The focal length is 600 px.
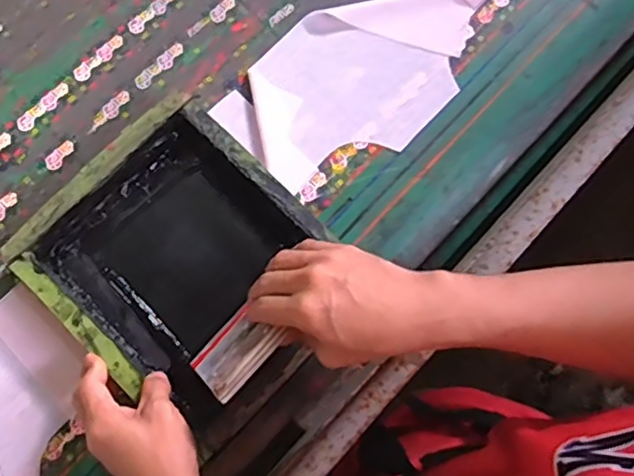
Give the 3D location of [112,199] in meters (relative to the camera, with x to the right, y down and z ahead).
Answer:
(-0.198, -0.037, 0.565)

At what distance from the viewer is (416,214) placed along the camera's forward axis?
60.5cm

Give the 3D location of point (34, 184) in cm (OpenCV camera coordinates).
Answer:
(-27.7, -5.3, 56.6)

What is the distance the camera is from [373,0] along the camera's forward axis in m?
0.647

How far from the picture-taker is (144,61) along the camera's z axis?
60.6cm

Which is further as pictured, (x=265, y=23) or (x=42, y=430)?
(x=265, y=23)

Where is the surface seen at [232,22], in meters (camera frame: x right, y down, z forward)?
(-0.089, -0.227, 0.627)

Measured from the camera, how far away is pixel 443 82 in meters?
0.634

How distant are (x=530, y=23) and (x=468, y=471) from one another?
45.8cm

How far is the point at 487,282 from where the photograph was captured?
45.0 cm

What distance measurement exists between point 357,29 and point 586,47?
245mm

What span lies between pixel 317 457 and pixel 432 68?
15.75 inches

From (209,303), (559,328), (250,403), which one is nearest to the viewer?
(559,328)

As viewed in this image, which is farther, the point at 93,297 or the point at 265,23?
the point at 265,23

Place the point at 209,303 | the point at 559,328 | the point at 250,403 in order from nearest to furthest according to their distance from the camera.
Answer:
the point at 559,328
the point at 250,403
the point at 209,303

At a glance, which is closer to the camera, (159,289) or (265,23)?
(159,289)

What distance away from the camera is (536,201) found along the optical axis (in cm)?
62.8

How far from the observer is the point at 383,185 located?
0.608 meters

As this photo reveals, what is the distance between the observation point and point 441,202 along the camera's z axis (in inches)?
24.13

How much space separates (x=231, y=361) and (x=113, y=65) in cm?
33.9

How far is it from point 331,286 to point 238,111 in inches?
9.86

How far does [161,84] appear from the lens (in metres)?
0.604

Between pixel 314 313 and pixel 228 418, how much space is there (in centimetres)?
14.1
